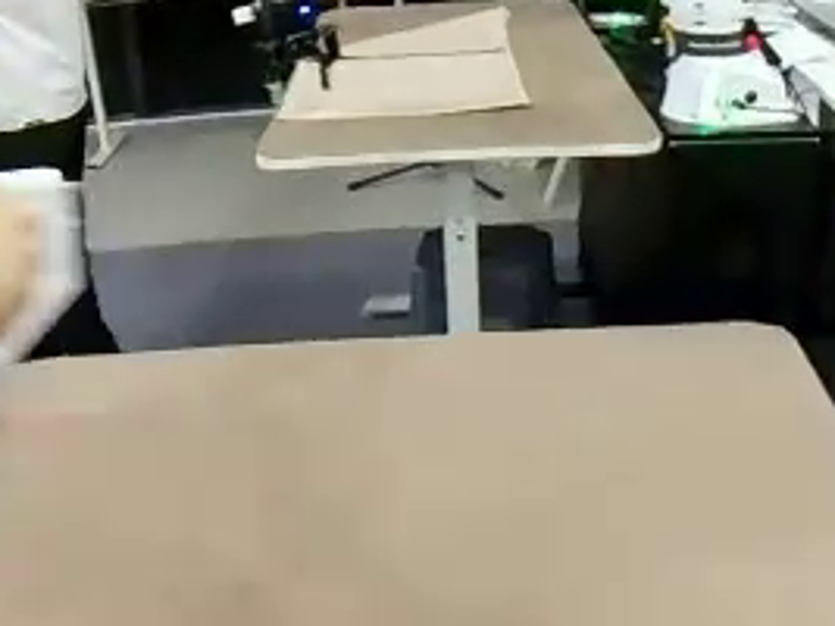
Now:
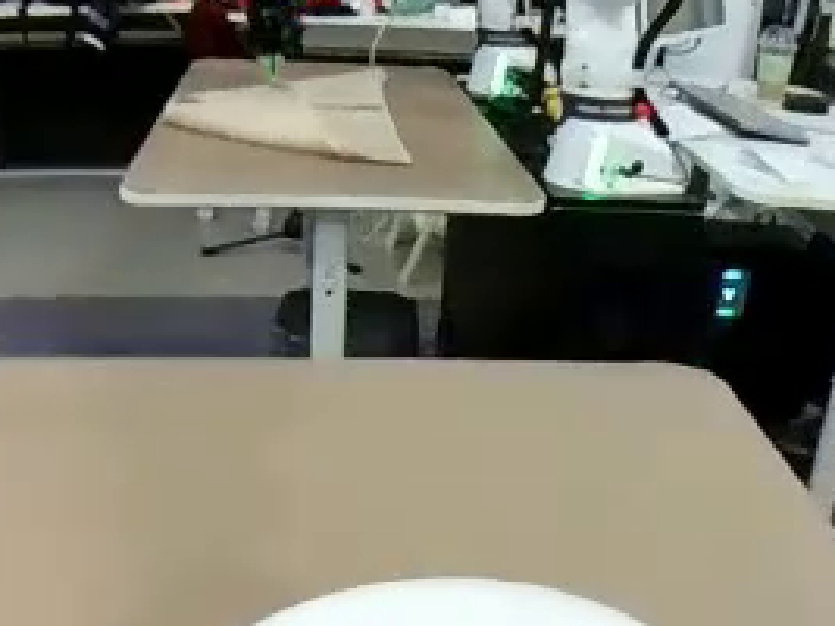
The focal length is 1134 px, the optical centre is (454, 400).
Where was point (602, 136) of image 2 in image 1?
[714, 70]
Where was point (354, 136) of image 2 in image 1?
[477, 82]
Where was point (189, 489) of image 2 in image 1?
[307, 469]
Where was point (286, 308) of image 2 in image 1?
[426, 246]
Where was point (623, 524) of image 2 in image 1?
[680, 484]
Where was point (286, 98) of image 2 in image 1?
[410, 49]
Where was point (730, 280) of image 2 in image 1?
out of view
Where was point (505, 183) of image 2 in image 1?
[622, 122]
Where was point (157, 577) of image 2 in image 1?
[278, 550]
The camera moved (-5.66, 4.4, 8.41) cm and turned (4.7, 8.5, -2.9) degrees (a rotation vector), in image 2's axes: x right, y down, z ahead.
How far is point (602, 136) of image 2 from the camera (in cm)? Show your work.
Match in image 1: (714, 70)
Lens distortion: too large to triangulate
Depth ≈ 165.3 cm
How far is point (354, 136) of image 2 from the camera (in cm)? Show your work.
Match in image 1: (477, 82)
Lens distortion: too large to triangulate
Depth ≈ 175.5 cm
